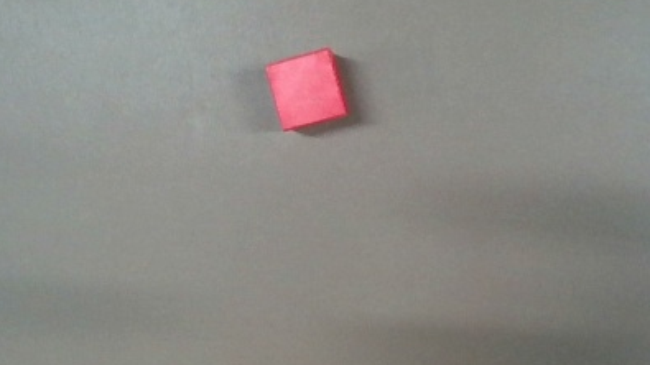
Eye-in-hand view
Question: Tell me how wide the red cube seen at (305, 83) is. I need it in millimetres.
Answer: Side to side, the width of the red cube seen at (305, 83) is about 32 mm.

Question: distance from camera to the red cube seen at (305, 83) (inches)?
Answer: Seen from the camera, the red cube seen at (305, 83) lies at a depth of 11.7 in.

